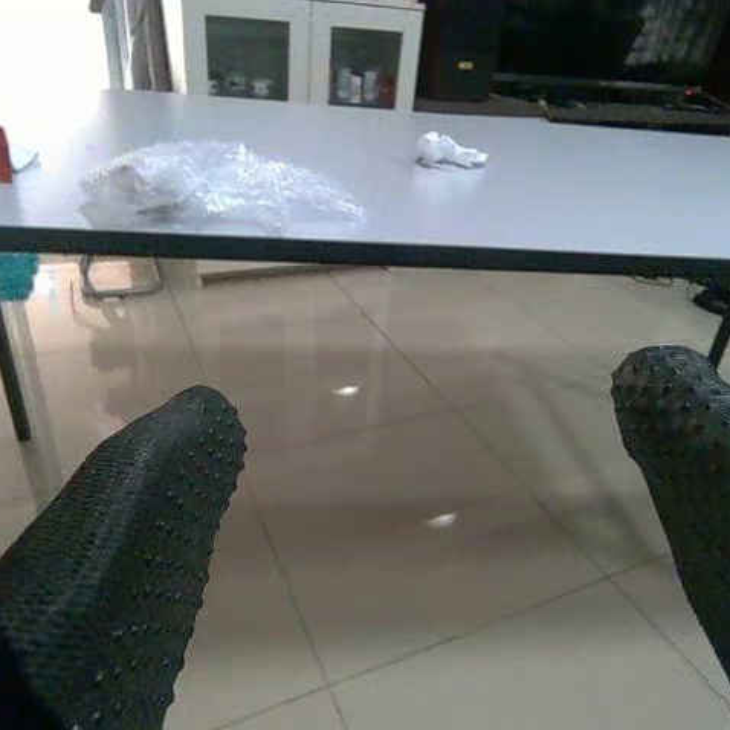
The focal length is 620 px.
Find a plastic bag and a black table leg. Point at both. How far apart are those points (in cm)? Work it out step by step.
Plastic bag: pixel (170, 180), depth ≈ 46.6 cm
Black table leg: pixel (6, 382), depth ≈ 110.6 cm
Offset in the image plane ≈ 54.4 cm
Depth offset = 110.6 - 46.6 = 64.0 cm
Straight-line distance = √(offset in the image plane² + depth offset²) = √(54.4² + 64.0²) = 84.0 cm
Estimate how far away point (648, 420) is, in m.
0.09
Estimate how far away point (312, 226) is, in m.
0.49
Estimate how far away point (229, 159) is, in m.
0.51
